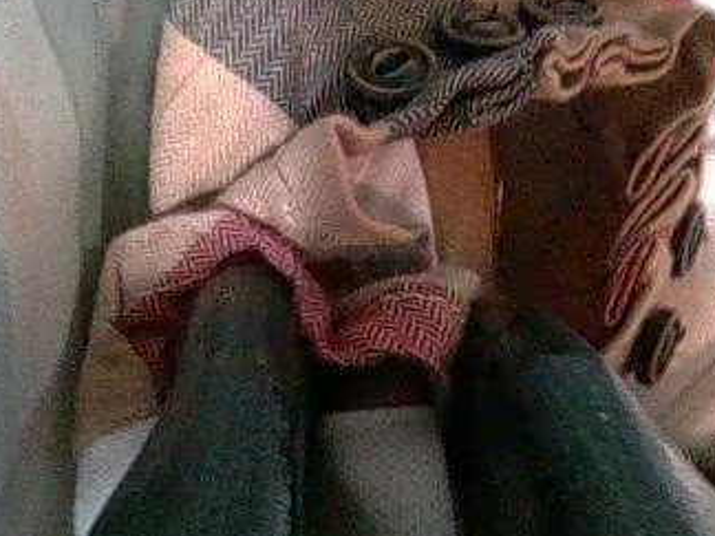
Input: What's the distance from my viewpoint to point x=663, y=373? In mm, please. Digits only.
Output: 113
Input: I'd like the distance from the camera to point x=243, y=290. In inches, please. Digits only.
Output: 3.5
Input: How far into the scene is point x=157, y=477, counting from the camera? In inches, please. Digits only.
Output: 2.5
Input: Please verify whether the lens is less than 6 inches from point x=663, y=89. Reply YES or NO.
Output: YES
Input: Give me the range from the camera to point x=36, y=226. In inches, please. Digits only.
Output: 3.3
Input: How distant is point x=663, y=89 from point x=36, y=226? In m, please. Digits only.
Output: 0.070
